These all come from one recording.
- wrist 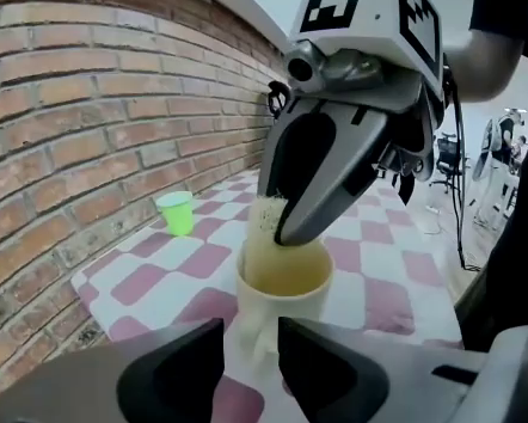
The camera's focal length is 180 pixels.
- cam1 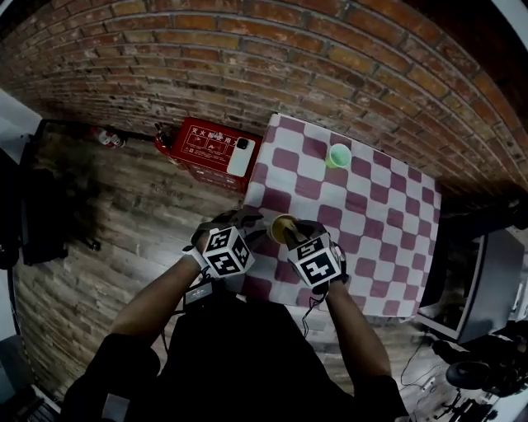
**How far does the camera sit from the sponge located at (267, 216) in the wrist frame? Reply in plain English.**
About 125 millimetres.

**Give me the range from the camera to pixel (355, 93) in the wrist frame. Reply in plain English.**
It's roughly 96 millimetres from the lens.

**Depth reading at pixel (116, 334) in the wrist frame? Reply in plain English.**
I'd estimate 150 millimetres.

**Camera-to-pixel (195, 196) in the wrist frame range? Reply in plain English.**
555 millimetres or so.

